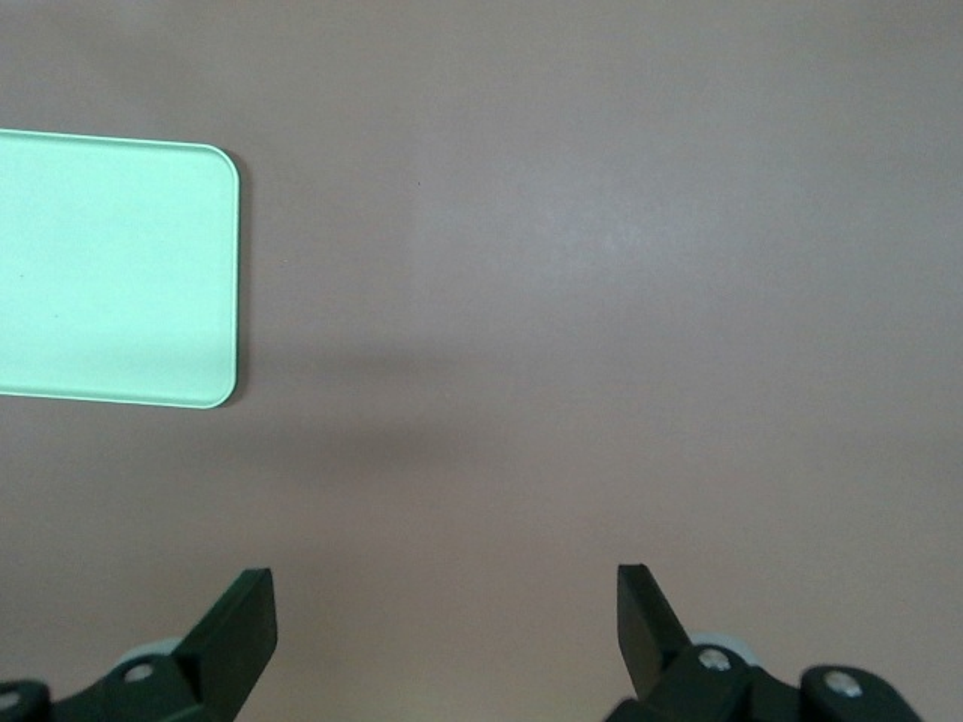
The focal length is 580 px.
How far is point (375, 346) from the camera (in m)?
0.605
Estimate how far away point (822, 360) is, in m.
0.603
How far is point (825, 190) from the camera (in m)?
0.579
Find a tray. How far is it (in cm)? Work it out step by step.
Pixel: (118, 229)
Edges: (116, 401), (120, 139)
Span in the image = √((120 - 116)² + (401 - 139)²) = 262 px
True span ≈ 26.7 cm
Distance from the camera = focal length × true span / span in the image = 580 × 26.7 / 262 = 59.1 cm
